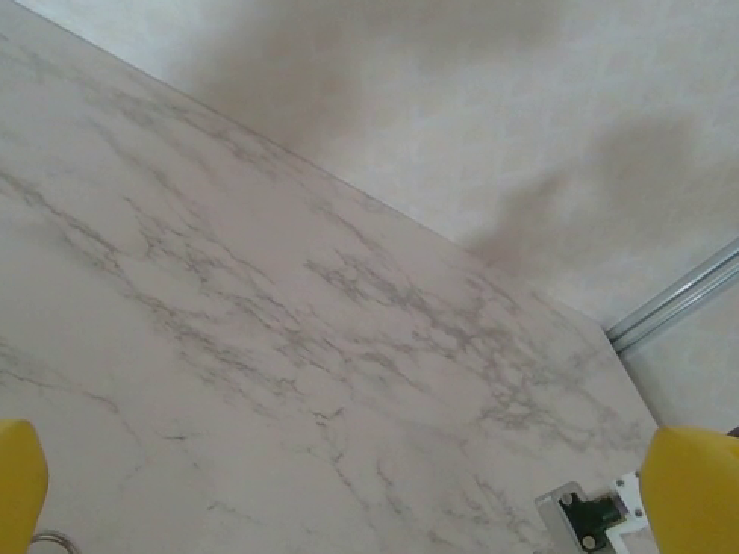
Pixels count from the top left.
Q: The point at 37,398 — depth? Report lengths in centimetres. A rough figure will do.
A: 27 centimetres or so.
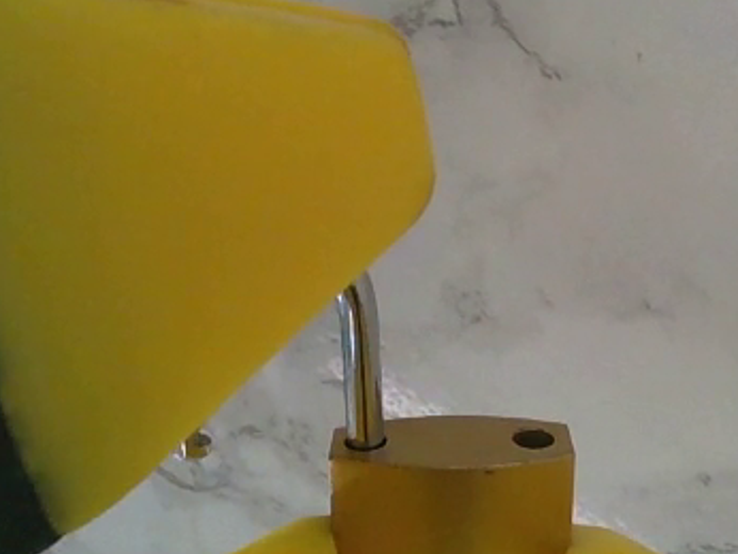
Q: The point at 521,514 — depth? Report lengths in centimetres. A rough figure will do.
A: 8 centimetres or so.
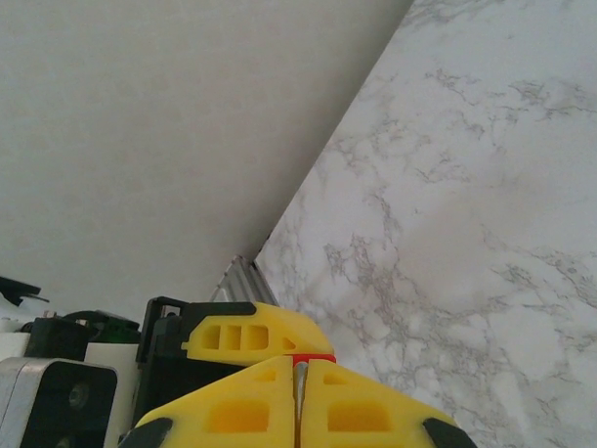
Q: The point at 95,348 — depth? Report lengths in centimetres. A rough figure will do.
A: 17 centimetres or so.
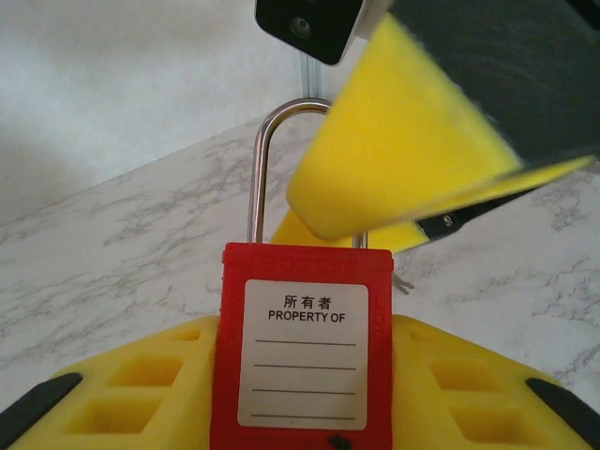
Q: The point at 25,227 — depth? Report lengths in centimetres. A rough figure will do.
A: 52 centimetres or so.
